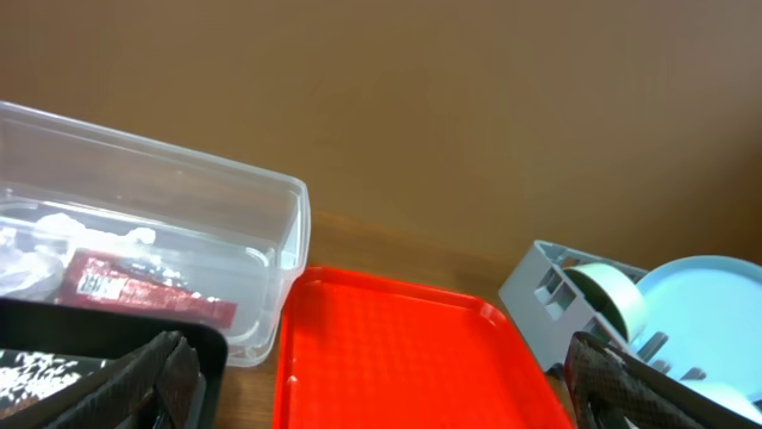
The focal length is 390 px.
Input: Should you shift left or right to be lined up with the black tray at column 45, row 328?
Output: left
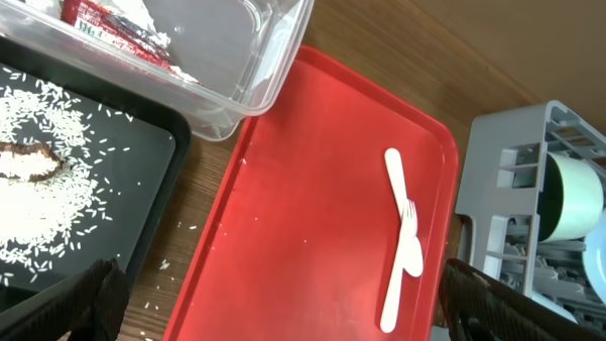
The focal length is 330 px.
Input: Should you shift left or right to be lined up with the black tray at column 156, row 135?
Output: left
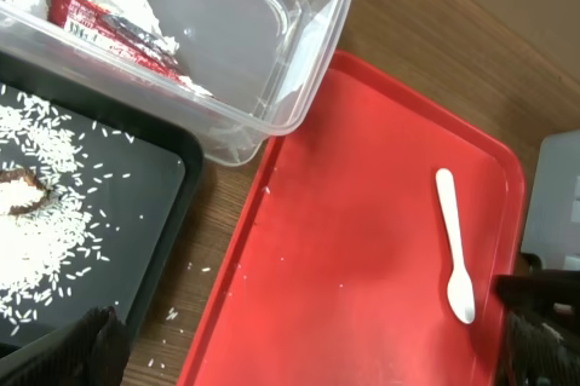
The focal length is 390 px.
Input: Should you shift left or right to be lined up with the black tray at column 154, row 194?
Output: left
